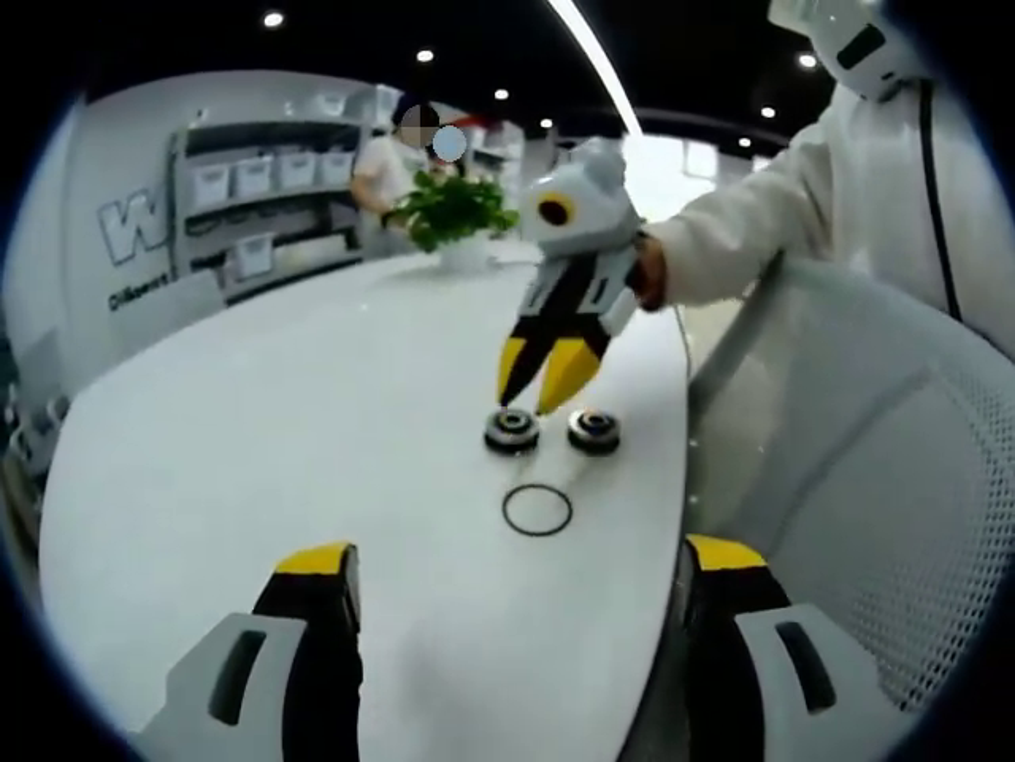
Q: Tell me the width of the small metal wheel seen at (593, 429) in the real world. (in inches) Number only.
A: 1.6
